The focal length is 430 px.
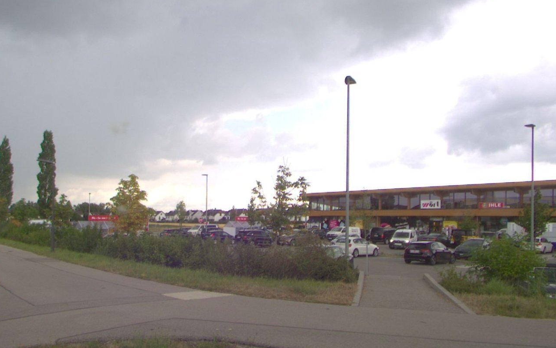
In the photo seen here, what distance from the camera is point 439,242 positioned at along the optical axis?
156 ft

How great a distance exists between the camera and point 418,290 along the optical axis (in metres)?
10.6

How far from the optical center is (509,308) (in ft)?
24.4

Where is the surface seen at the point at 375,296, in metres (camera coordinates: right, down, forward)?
(2.00, 2.45, 9.02)

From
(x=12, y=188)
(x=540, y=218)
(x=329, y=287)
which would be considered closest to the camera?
(x=329, y=287)

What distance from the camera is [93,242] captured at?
24711 mm

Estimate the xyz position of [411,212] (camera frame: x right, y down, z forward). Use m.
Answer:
(20.55, 5.95, 69.82)

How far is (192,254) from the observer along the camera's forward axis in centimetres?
1796

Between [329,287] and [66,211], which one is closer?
[329,287]

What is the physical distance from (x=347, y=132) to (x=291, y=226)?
473 cm

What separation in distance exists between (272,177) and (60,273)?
318 inches

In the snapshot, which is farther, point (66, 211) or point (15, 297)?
point (66, 211)

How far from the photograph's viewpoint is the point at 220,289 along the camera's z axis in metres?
8.91

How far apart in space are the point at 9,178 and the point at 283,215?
70.7 meters

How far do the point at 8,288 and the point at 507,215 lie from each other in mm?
63156

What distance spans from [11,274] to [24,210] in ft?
140

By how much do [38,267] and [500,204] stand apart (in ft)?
200

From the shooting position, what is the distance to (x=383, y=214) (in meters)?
73.1

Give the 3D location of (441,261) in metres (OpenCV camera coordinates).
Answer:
(10.90, 5.71, 30.18)

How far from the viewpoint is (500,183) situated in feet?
220

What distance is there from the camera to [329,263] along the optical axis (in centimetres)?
1120

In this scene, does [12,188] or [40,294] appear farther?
[12,188]

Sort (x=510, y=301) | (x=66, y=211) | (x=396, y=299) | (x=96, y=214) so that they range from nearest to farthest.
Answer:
(x=510, y=301) < (x=396, y=299) < (x=66, y=211) < (x=96, y=214)
